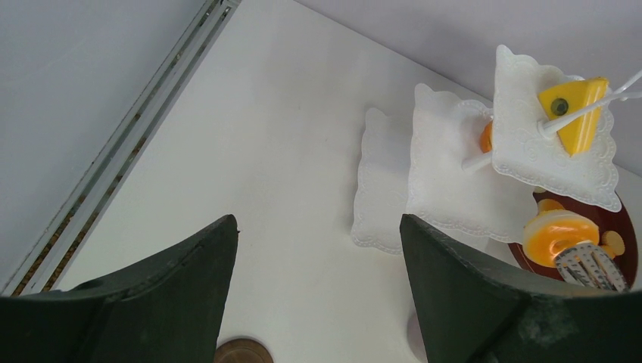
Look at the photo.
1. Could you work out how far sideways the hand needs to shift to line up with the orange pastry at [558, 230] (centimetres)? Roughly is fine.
25 centimeters right.
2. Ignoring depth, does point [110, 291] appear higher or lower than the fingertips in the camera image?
Point [110, 291] is lower in the camera image.
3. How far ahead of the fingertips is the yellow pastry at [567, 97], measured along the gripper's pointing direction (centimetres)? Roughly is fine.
The yellow pastry at [567, 97]: 19 centimeters.
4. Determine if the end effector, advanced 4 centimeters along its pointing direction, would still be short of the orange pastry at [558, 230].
Yes
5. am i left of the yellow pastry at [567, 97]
Yes
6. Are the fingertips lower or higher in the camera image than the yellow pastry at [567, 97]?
In the camera image, the fingertips appear lower than the yellow pastry at [567, 97].
